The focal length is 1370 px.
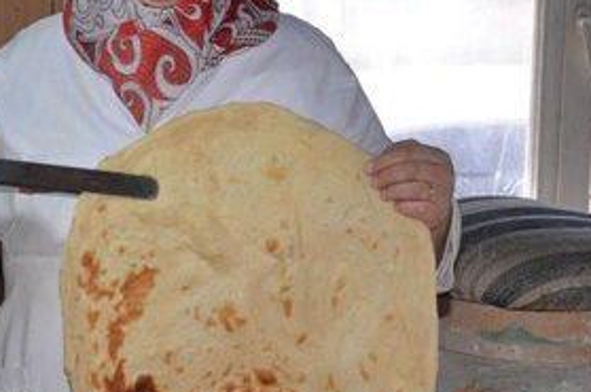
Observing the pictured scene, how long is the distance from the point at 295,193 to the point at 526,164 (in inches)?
87.4

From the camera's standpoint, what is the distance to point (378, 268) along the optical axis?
1702 millimetres

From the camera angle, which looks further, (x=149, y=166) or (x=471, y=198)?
(x=471, y=198)

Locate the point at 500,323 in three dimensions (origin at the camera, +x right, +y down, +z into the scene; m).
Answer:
(0.37, 0.23, 2.51)

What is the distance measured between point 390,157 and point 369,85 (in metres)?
2.14

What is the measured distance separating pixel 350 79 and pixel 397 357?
35 cm

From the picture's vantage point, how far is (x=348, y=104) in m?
1.73

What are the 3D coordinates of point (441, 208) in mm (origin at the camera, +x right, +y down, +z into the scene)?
(170, 15, 1613)

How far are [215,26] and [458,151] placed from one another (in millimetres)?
2212

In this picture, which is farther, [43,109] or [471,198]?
[471,198]

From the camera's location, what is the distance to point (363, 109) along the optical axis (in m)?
1.75

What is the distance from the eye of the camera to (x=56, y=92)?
64.4 inches

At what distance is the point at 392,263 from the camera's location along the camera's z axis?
1.69 m

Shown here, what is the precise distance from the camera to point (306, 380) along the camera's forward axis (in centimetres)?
167

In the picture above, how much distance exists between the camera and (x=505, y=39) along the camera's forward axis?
373cm

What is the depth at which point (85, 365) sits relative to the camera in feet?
5.12

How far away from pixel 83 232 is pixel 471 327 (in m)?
1.14

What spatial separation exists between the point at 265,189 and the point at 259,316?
6.2 inches

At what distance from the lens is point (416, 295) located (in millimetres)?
1677

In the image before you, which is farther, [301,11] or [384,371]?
[301,11]

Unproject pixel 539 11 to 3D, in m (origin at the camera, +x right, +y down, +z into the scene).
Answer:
(0.65, -0.49, 3.70)

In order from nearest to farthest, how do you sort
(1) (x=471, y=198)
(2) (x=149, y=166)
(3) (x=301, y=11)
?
(2) (x=149, y=166) < (1) (x=471, y=198) < (3) (x=301, y=11)

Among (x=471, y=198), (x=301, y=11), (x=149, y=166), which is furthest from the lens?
(x=301, y=11)
